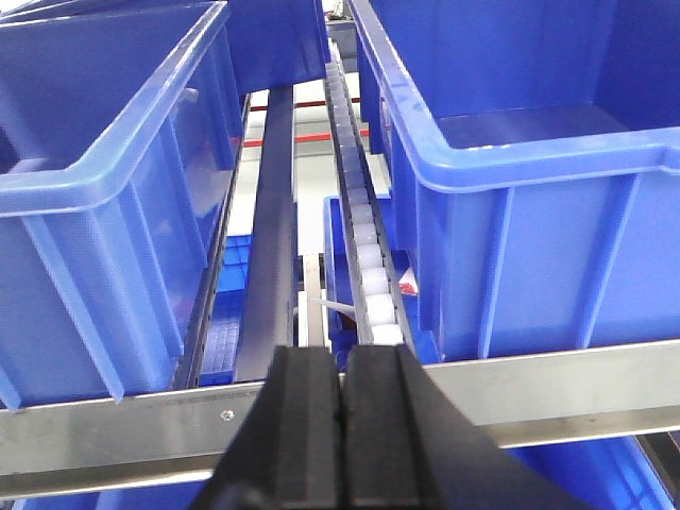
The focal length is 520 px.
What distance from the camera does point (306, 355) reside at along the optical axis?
104mm

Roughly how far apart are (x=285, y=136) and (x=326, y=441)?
0.630 meters

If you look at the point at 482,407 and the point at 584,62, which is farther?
the point at 584,62

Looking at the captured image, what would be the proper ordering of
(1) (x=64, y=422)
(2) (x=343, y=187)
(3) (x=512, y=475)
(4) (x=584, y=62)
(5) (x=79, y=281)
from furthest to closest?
(4) (x=584, y=62)
(2) (x=343, y=187)
(1) (x=64, y=422)
(5) (x=79, y=281)
(3) (x=512, y=475)

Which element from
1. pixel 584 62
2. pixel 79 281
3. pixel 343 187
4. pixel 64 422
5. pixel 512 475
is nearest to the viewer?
pixel 512 475

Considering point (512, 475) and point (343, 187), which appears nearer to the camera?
point (512, 475)

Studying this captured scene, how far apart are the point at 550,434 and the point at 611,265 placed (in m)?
0.150

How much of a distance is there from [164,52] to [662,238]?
0.560 m

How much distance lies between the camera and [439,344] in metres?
0.363

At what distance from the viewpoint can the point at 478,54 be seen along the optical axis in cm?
69.1

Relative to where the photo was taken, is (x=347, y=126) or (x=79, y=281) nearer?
(x=79, y=281)

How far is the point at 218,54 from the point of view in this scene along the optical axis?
0.589m

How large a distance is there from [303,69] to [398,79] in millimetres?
471

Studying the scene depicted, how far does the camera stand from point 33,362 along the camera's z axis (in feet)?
1.037

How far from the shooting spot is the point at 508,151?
25.8 cm

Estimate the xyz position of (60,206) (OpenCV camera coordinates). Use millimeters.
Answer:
(-129, -15, 246)

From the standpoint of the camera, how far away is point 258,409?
0.090 metres

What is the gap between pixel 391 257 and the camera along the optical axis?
1.534 feet

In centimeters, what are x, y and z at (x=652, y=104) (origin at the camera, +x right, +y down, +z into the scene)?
(34.1, -14.5, 57.7)

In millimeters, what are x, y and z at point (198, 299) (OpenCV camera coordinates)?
(-114, 50, 427)

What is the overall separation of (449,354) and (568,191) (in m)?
0.136

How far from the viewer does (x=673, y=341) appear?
344mm
